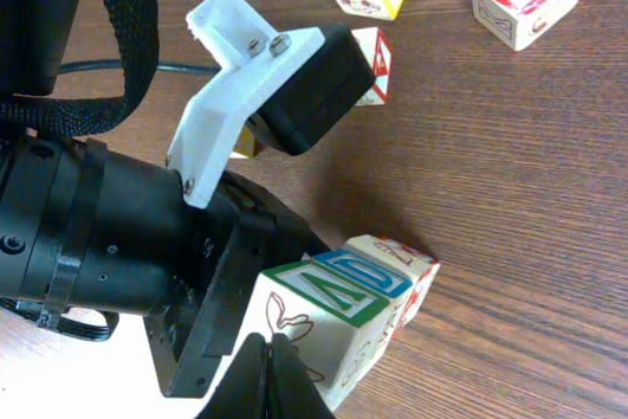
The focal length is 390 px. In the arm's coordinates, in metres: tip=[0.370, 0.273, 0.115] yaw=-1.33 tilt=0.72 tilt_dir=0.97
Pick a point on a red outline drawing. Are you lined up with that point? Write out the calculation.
Red outline drawing: pixel (300, 323)
Going straight down, the gripper lands at: (386, 297)
Offset right in the image ≈ 0.006 m, after correcting for the viewing angle (in raw pixels, the point is left of the landing spot)
Offset up in the image ≈ 0.007 m, after correcting for the viewing angle (in raw pixels, the point is below the landing spot)
Image right, in the arm's axes = (cos(yaw), sin(yaw)) = (cos(-1.33), sin(-1.33)) = (0.238, -0.971)
Image up, in the arm's axes = (-sin(yaw), cos(yaw)) = (0.971, 0.238)
Move = offset right × image right + offset up × image up = 0.006 × (0.238, -0.971) + 0.007 × (0.971, 0.238) = (0.008, -0.004) m
New position = tip + move = (0.370, 0.273) + (0.008, -0.004) = (0.378, 0.269) m
Distance to move = √(0.008² + (-0.004)²) = 0.009 m
Lined up (within 0.02 m)? 0.009 < 0.02, so yes
